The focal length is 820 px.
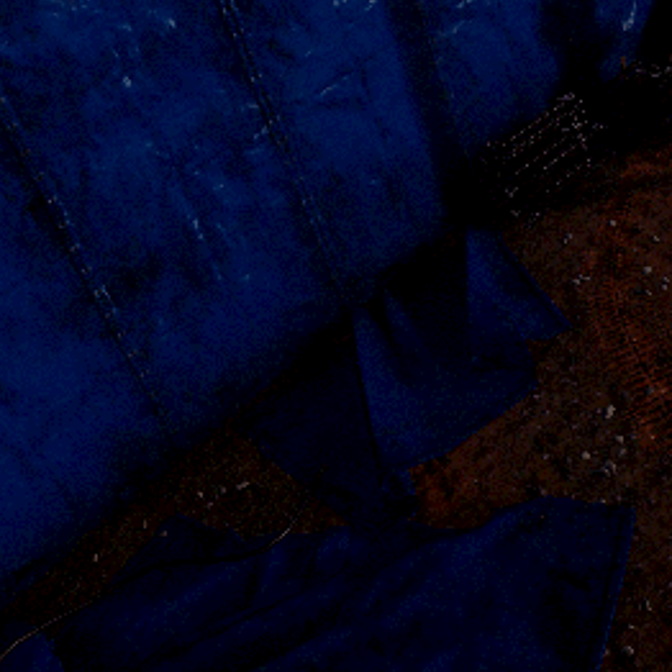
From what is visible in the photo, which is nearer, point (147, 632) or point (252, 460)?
point (147, 632)

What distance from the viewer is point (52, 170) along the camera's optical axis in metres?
11.0

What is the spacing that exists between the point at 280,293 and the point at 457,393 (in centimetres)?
350

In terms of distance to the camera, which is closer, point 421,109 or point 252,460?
point 252,460

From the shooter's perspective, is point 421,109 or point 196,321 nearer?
point 196,321

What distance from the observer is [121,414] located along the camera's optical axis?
12614 millimetres

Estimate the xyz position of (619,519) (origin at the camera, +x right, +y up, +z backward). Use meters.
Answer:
(3.04, -1.92, -9.96)

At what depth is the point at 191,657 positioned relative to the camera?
10.1 m

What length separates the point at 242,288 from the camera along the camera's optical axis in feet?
44.6

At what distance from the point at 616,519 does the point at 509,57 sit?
1031cm

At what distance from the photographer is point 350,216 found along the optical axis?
14835mm

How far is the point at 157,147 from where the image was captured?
39.4 feet

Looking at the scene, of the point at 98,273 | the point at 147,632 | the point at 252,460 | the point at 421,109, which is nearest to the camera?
the point at 147,632

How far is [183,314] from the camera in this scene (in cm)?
1296

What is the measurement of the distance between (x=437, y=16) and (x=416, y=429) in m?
8.06

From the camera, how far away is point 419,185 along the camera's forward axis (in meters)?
15.8

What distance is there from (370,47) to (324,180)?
2.59 meters

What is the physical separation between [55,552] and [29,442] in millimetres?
1802

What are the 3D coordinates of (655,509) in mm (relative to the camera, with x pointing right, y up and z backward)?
(3422, -1793, -9950)

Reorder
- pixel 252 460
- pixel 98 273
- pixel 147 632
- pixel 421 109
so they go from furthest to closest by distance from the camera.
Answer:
pixel 421 109 > pixel 252 460 > pixel 98 273 > pixel 147 632

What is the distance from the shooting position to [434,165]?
15997 mm

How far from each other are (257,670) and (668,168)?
11.7 metres

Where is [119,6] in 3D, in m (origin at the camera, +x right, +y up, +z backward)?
(-3.16, 4.80, -11.08)
